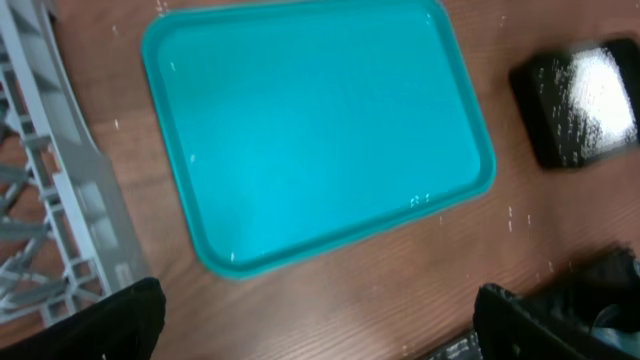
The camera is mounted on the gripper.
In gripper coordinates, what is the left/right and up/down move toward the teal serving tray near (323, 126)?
0.3 cm to the right; 4.5 cm down

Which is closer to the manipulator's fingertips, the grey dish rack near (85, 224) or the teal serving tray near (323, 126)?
the grey dish rack

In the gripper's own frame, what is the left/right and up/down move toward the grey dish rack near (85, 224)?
16.6 cm to the left; 5.5 cm down

